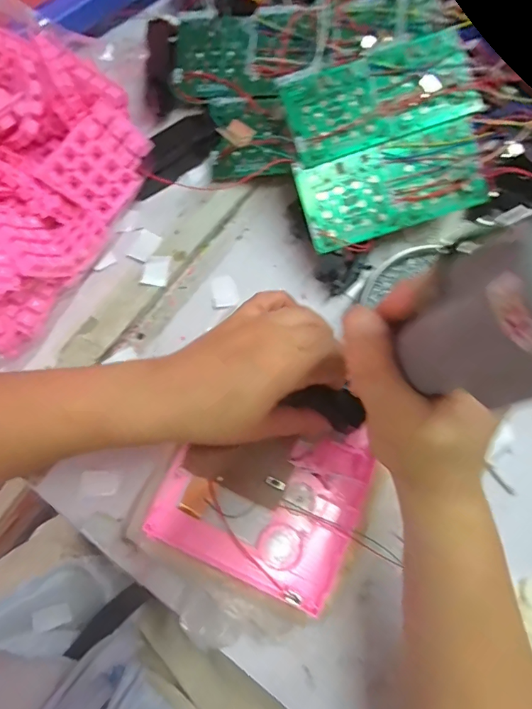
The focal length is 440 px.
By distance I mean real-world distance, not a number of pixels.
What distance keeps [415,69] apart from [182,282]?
255mm

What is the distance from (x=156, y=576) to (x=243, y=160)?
0.355m

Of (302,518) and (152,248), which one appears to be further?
(152,248)

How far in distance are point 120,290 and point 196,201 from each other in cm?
10.8

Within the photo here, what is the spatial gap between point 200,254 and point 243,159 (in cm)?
9.2

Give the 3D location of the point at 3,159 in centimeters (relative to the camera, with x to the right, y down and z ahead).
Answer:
(-20.6, -15.3, 34.3)

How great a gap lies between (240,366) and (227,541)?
141 mm

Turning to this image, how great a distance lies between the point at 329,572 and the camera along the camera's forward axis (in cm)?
29.8

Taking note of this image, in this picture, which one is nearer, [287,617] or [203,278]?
[287,617]

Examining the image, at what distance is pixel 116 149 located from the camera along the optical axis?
1.166 ft

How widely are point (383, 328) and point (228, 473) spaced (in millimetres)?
187

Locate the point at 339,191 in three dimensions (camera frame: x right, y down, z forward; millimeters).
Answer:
(59, -132, 355)

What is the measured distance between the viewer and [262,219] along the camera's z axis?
0.407m

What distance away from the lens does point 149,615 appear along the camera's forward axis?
0.393m

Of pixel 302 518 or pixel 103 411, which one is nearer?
pixel 103 411

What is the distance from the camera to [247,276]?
0.396 m

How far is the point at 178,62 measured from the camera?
404 millimetres

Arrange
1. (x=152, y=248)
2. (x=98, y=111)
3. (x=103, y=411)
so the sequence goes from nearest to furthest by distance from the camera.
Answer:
(x=103, y=411), (x=98, y=111), (x=152, y=248)

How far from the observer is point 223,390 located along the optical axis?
25.4 centimetres

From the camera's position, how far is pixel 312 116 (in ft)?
1.126

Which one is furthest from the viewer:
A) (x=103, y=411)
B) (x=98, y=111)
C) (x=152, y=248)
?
(x=152, y=248)

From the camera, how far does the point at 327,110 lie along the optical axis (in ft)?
1.131

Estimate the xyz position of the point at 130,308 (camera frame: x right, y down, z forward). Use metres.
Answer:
(-0.117, -0.040, 0.379)
